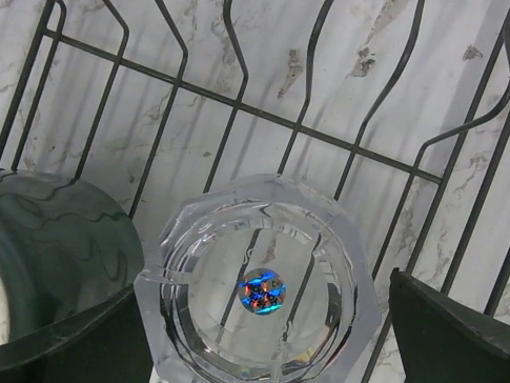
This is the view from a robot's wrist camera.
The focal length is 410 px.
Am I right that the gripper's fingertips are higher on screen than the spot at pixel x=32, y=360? Yes.
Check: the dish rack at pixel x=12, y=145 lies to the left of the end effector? Yes.
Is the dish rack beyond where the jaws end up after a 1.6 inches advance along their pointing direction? Yes.
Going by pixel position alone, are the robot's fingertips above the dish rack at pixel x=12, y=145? No.
